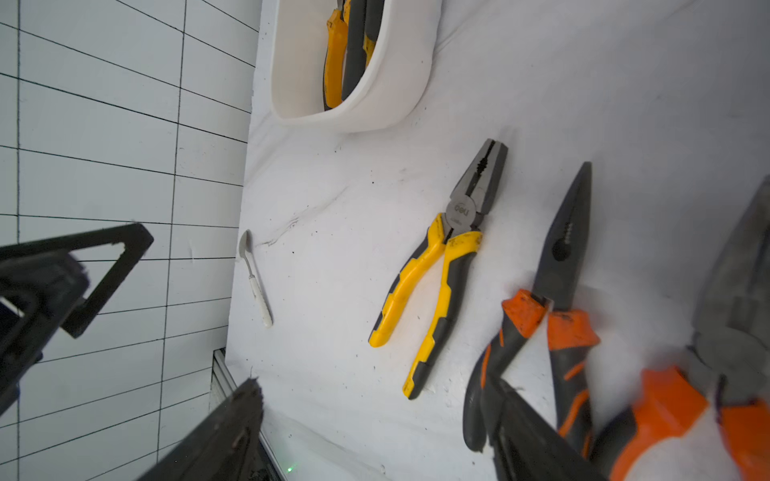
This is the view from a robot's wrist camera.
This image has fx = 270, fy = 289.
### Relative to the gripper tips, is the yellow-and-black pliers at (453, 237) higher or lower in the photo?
Higher

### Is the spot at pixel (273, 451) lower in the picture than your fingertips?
Yes

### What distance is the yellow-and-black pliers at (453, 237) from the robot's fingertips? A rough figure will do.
About 11 centimetres

